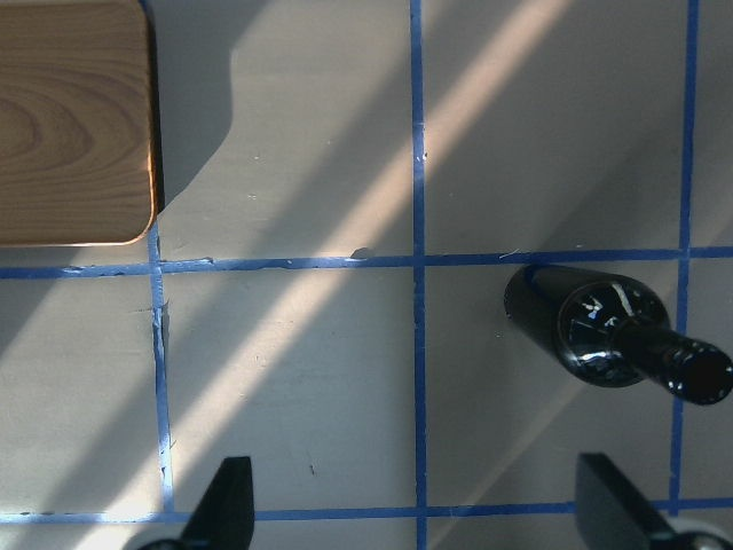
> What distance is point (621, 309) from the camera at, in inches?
12.5 inches
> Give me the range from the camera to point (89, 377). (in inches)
19.4 inches
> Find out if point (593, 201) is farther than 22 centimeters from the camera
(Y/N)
Y
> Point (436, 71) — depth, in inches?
18.4 inches
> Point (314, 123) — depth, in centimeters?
47.1 centimeters
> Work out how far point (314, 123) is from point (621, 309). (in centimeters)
29.7 centimeters
